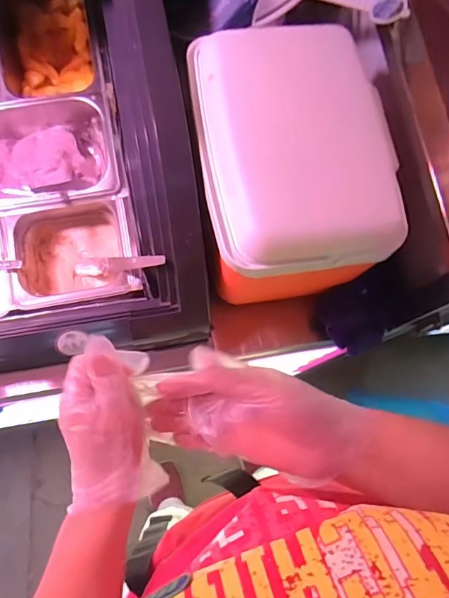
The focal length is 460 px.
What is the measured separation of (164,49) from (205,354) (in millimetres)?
397

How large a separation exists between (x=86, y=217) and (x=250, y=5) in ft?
1.233

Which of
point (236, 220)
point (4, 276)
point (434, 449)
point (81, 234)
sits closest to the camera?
point (434, 449)

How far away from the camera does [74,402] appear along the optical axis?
0.351 meters

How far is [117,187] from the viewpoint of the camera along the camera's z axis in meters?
0.679

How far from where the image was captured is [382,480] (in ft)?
1.118

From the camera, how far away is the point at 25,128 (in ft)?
2.443

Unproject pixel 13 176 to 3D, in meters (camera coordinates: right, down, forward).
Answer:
(-0.335, -0.192, 0.714)

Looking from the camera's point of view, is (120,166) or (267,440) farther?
(120,166)

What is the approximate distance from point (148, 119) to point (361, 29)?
0.408 metres

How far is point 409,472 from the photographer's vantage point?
33.5 cm

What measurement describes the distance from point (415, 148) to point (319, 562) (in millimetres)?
493

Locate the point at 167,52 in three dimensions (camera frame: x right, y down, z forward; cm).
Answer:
(-7.0, -29.0, 56.3)

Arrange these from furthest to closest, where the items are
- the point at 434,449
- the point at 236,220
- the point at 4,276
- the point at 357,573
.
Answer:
1. the point at 4,276
2. the point at 236,220
3. the point at 434,449
4. the point at 357,573

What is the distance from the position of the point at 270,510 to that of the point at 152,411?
0.133 metres

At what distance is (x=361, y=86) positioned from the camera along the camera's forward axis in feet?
1.910

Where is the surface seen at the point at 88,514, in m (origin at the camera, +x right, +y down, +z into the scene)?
(-0.106, 0.169, 0.336)

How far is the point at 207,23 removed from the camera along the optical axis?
685 mm

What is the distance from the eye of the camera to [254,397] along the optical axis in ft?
1.153

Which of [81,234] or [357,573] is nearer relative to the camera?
[357,573]

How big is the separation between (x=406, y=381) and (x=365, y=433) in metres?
1.286

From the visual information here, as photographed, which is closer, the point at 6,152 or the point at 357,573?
the point at 357,573

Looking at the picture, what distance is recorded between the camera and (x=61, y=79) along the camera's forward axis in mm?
808
